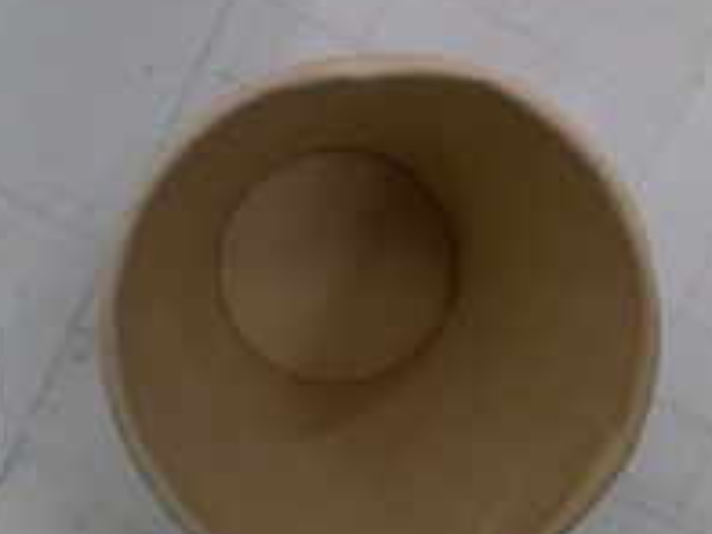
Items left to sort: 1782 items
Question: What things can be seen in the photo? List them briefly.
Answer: a round tan container, a tiled floor

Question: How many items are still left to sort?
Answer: 1782 items

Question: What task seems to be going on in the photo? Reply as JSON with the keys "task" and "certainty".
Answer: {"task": "looking into or positioning over an open container, perhaps to drop something in", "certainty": "low"}

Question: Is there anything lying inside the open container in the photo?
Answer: No, it's empty

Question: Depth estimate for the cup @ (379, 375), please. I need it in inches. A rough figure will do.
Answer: 7 in.

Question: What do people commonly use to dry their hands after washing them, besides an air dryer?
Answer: A towel

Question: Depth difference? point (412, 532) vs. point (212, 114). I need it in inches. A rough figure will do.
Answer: 1 in.

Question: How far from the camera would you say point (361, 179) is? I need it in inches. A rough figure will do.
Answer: 7 in.

